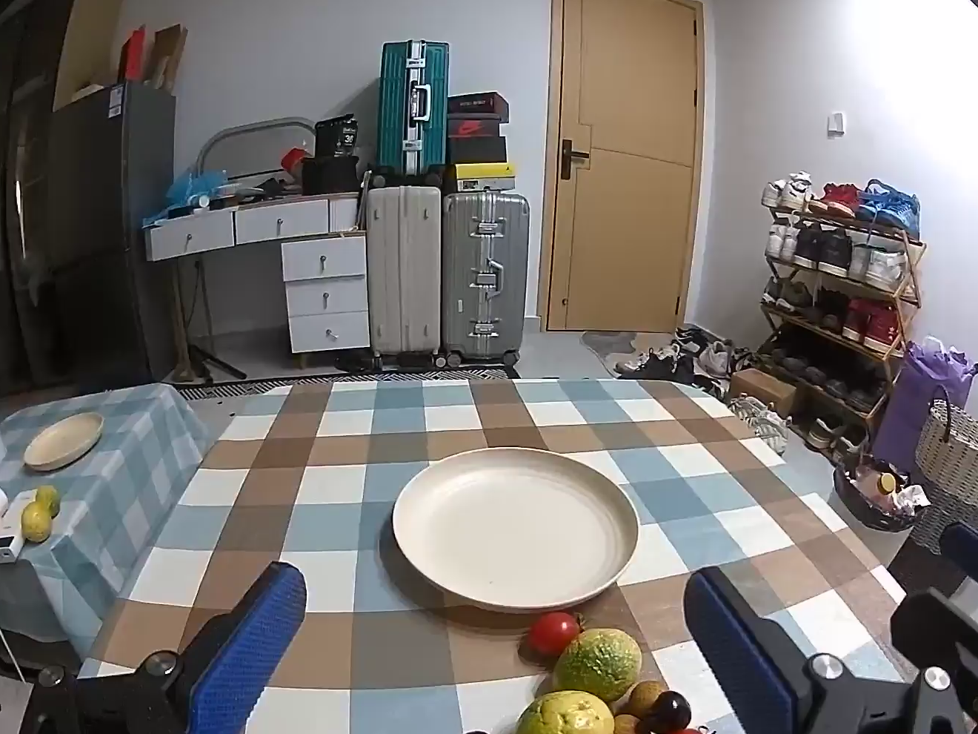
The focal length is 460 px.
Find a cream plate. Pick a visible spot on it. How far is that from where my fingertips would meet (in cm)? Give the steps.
Where the fingertips would meet: pixel (493, 553), depth ≈ 13.1 cm
Cream plate: pixel (516, 531), depth ≈ 37.6 cm
Forward = object depth - fingertip depth = 37.6 - 13.1 = 24.5 cm
Right of the fingertips ≈ 1.8 cm
Down from the fingertips ≈ 4.6 cm
Distance = √(forward² + right² + down²) = √(24.5² + 1.8² + 4.6²) = 25.0 cm
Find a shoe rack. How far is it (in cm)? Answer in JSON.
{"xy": [858, 226], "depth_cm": 106.5}
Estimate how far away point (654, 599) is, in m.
0.313
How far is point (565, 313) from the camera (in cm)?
245.9
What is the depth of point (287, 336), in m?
2.124
